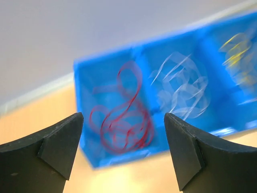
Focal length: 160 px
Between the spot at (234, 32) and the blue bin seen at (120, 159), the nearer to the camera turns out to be the blue bin seen at (120, 159).
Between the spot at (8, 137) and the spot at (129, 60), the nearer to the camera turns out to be the spot at (129, 60).
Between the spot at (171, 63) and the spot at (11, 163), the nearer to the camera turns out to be the spot at (11, 163).
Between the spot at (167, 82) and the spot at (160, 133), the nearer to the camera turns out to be the spot at (160, 133).
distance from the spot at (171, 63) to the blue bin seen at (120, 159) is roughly 28.7 centimeters
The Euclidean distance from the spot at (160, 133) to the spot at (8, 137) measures 44.5 centimeters.
